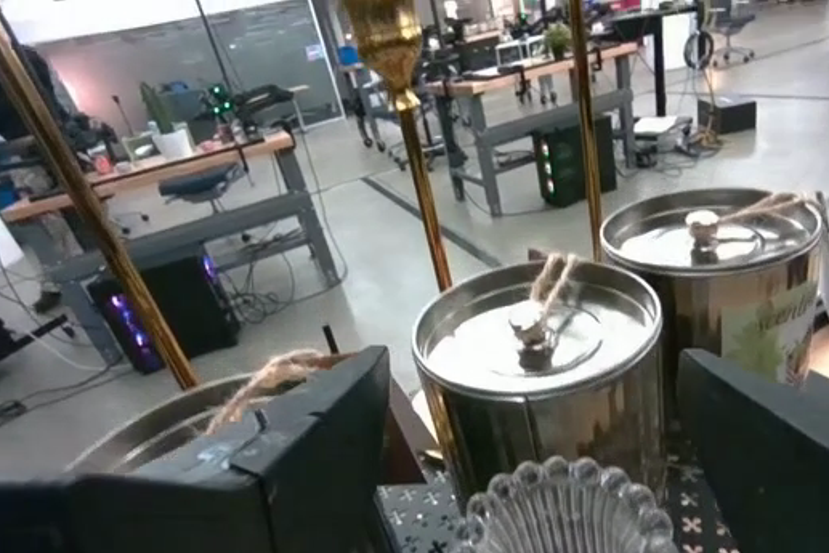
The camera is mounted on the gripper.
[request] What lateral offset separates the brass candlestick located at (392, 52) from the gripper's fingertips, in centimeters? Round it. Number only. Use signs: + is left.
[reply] 4
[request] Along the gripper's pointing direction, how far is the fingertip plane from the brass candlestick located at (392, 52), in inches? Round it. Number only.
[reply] 4
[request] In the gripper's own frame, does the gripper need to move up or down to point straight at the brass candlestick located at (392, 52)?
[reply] up
